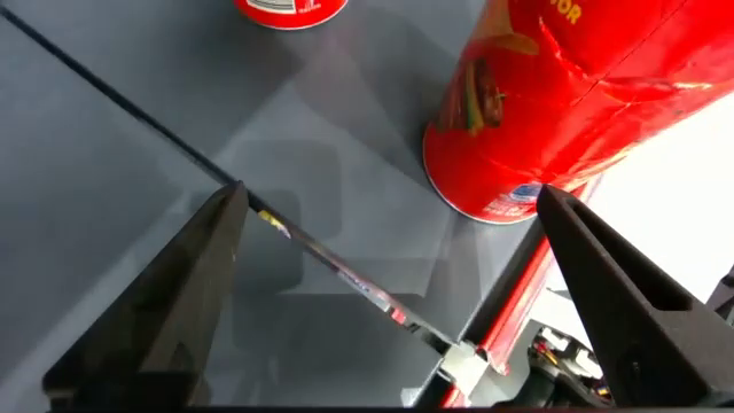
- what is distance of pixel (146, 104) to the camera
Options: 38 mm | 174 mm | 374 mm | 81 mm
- 174 mm
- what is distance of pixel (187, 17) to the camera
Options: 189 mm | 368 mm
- 189 mm
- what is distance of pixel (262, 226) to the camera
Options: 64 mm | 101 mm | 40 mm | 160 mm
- 160 mm
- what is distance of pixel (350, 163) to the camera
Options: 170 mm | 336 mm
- 170 mm
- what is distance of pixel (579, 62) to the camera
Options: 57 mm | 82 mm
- 82 mm
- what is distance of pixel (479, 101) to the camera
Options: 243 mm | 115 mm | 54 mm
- 115 mm
